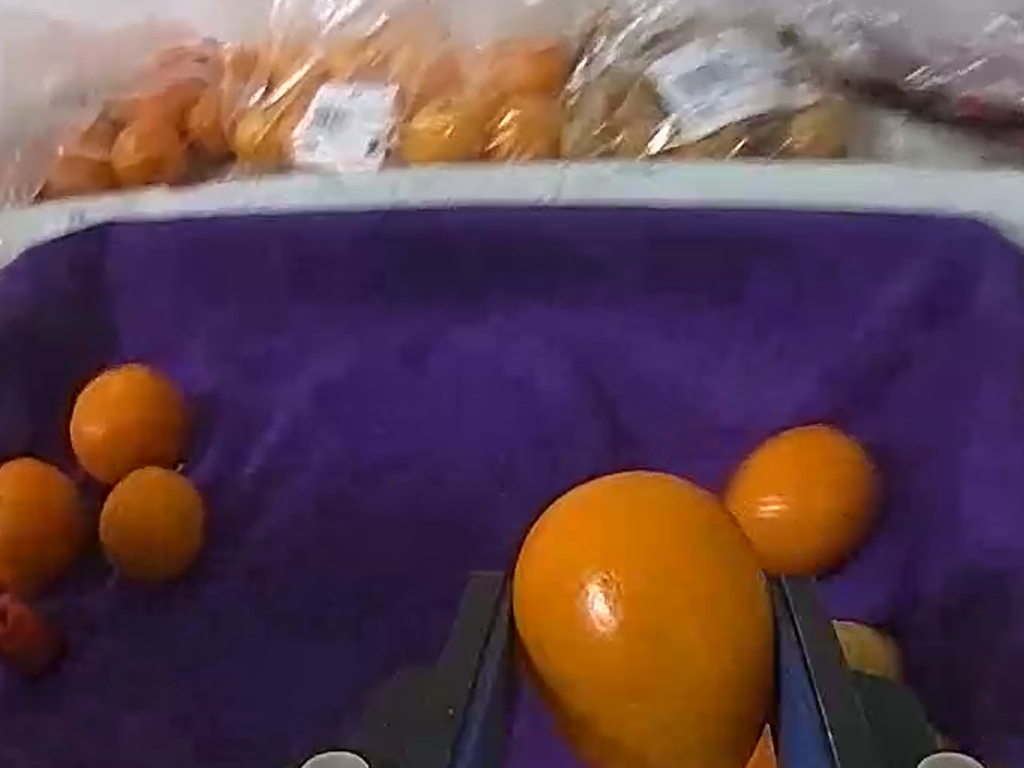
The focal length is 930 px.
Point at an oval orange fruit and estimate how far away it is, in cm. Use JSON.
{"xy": [644, 614], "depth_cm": 10.0}
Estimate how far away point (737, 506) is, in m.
0.204
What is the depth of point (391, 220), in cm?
29.0
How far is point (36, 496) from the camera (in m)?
0.229
